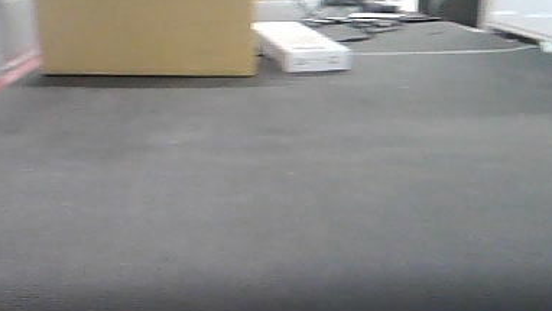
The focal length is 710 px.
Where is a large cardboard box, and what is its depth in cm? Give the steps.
Location: (152, 15)
Endpoints: (38, 14), (250, 14)
Apparent size = 250 − 38 = 212 px
Real size ≈ 44.2 cm
Distance from the camera = focal length × real size ÷ apparent size = 710 × 44.2 ÷ 212 = 148.0 cm
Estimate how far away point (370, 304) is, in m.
0.605
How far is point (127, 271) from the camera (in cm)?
64.2
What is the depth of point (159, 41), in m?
1.517
